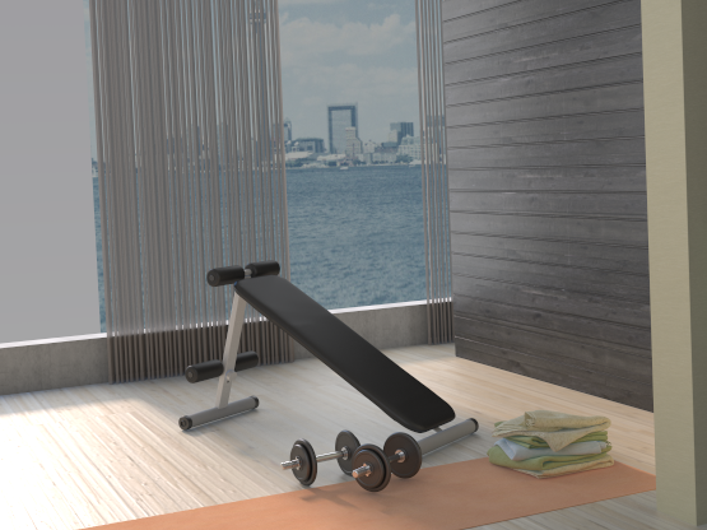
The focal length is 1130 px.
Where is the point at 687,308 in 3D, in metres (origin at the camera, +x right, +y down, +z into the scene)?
(1.06, 0.14, 3.53)

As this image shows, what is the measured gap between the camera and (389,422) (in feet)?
17.2

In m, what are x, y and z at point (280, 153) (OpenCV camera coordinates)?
(-0.44, -0.67, 6.84)

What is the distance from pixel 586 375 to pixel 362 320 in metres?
1.95

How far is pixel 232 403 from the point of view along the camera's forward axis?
5535 mm

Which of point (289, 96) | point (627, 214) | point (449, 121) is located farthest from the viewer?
point (289, 96)

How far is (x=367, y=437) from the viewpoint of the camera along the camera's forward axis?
4970mm

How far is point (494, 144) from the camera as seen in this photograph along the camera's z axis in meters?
6.25

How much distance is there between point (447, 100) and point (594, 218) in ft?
5.24

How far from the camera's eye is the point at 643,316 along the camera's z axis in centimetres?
514

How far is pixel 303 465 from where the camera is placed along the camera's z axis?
4252mm

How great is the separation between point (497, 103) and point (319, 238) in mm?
30346

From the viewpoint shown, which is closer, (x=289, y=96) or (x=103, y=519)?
(x=103, y=519)

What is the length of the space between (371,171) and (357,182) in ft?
1.90

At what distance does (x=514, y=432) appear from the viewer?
4.31 metres

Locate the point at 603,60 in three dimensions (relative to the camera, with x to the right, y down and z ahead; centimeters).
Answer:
(119, -97, 527)

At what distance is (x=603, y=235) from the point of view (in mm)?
5382

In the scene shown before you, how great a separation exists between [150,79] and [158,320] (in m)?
1.39

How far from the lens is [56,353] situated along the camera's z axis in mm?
6472

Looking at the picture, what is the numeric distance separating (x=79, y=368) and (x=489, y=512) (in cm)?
337

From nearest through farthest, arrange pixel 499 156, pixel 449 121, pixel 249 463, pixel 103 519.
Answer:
pixel 103 519
pixel 249 463
pixel 499 156
pixel 449 121

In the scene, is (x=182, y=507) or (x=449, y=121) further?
(x=449, y=121)
